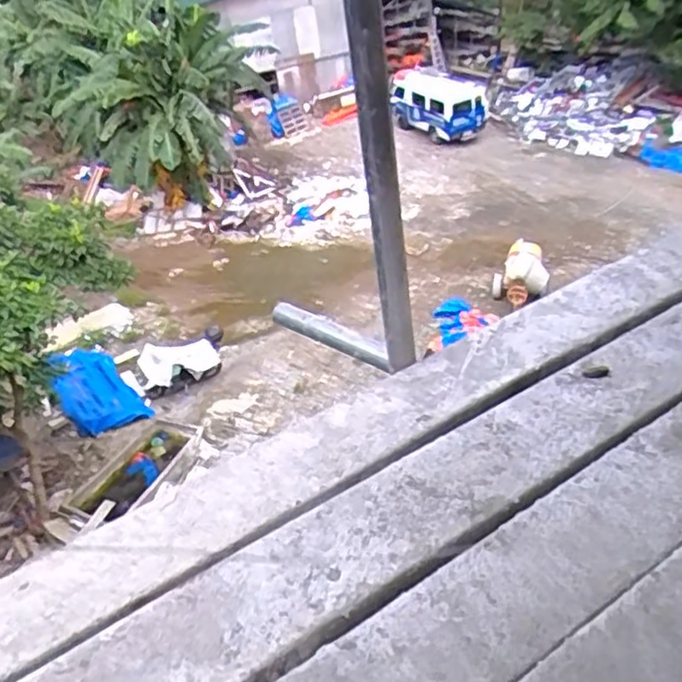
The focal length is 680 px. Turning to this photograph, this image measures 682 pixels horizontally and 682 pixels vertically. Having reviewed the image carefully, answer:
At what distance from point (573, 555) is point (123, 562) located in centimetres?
55.5

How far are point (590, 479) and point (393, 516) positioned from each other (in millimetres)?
270

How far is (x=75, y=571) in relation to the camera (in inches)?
34.12

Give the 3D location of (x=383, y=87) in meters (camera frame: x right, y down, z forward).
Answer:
(0.058, -0.346, 0.935)

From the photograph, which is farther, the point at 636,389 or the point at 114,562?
the point at 636,389

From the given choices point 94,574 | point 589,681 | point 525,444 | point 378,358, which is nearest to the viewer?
point 589,681

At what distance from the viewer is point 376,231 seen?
97.4 centimetres

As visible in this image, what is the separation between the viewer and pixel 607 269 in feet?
4.321

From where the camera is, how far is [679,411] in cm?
101.5

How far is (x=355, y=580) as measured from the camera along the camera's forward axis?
2.628 feet

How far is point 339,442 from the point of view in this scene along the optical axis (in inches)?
39.53

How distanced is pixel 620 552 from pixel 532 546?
0.334 feet

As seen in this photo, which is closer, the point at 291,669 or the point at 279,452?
the point at 291,669

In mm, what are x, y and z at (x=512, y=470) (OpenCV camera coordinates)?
(231, 175, 928)

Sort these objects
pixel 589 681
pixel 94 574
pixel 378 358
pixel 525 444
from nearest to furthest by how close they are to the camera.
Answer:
pixel 589 681
pixel 94 574
pixel 525 444
pixel 378 358

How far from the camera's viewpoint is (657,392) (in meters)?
1.049

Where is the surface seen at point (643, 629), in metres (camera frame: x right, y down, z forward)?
(0.322, 0.307, 0.733)

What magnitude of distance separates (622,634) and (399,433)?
1.291 ft

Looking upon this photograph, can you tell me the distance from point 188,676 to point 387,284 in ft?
1.983

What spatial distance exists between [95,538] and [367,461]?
38.1cm

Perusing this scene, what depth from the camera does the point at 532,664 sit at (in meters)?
0.711

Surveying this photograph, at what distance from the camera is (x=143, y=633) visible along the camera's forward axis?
0.778 meters

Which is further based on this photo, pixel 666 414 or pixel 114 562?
pixel 666 414
